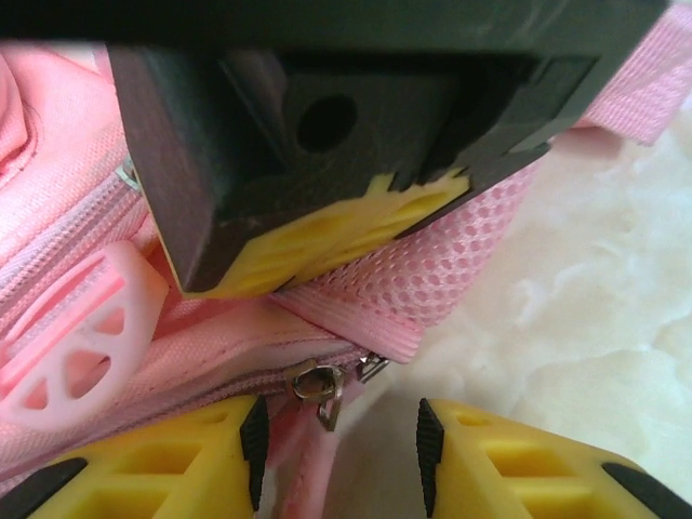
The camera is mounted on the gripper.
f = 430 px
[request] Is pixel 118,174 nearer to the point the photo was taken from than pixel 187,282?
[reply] Nope
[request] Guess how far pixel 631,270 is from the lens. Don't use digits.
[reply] Eleven centimetres
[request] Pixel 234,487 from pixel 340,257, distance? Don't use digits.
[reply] Four centimetres
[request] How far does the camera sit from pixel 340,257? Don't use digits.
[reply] Eight centimetres
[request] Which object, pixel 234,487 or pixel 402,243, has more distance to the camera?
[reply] Pixel 402,243
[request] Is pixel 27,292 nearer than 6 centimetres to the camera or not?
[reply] Nope
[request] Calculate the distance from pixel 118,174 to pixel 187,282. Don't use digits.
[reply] Five centimetres
